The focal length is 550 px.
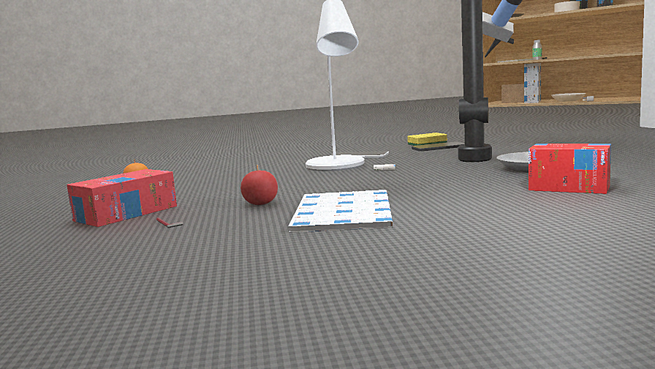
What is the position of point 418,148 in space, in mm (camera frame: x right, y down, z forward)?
(254, -99, 1545)

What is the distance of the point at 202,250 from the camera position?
2.483 ft

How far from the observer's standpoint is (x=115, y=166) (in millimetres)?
1680

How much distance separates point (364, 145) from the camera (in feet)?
5.778

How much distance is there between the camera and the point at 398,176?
119.9 centimetres

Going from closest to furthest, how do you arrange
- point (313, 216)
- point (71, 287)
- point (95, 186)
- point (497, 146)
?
point (71, 287)
point (313, 216)
point (95, 186)
point (497, 146)

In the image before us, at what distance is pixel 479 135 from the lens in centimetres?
130.5

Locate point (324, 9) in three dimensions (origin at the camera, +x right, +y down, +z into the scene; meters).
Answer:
(-0.006, -0.334, 1.054)

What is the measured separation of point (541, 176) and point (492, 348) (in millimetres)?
588

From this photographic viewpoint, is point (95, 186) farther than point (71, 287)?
Yes

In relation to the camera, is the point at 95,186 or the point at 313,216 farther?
the point at 95,186

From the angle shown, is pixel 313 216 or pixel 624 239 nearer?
pixel 624 239

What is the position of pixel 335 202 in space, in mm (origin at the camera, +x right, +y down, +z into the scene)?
(14, 31, 946)

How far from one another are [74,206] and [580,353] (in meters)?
0.848

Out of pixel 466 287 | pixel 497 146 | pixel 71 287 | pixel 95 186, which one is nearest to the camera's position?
pixel 466 287

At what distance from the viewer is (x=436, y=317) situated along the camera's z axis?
0.502 m

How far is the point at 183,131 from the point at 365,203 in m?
2.097

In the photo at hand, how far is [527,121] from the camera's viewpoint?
2.113 m

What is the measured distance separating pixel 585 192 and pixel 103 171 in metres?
1.265

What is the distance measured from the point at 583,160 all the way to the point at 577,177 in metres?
0.030

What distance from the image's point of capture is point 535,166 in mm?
959

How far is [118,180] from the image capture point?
97.8 cm

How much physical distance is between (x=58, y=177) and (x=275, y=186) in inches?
33.27
